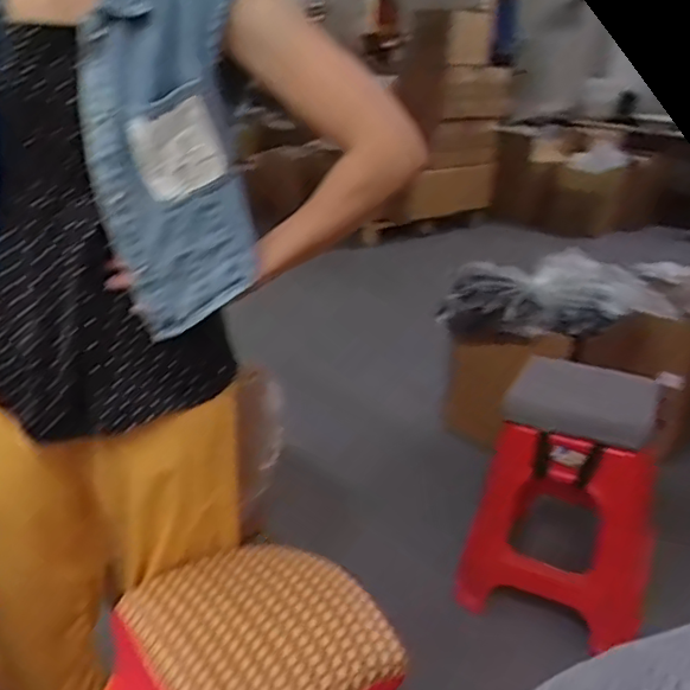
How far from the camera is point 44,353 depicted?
804 mm

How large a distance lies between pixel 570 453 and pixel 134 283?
982mm

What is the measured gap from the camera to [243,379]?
1.656 m

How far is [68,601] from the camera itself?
1186 mm

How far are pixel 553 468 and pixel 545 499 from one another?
0.260 feet

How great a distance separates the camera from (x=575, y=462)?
4.750 feet

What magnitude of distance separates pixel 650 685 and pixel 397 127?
0.607 m

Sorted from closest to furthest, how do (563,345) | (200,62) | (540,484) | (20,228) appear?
(200,62), (20,228), (540,484), (563,345)

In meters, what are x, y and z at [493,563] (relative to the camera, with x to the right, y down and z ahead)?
(0.322, 0.473, 1.555)

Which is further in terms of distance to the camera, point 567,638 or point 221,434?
point 567,638

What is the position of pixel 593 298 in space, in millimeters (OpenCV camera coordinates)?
(710, -134, 2054)

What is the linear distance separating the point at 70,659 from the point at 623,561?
1087 millimetres

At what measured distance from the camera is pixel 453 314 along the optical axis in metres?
2.104

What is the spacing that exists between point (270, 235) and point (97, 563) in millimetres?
602

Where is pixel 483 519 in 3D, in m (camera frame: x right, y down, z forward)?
(0.300, 0.379, 1.559)

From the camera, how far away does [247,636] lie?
0.859 m

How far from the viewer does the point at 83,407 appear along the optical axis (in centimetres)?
80.4

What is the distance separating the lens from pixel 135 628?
872 millimetres

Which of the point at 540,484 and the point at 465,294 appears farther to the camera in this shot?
the point at 465,294

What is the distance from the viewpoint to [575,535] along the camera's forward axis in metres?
1.496

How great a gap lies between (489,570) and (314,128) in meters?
1.081

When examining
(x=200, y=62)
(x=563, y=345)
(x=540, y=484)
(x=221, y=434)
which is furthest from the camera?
(x=563, y=345)
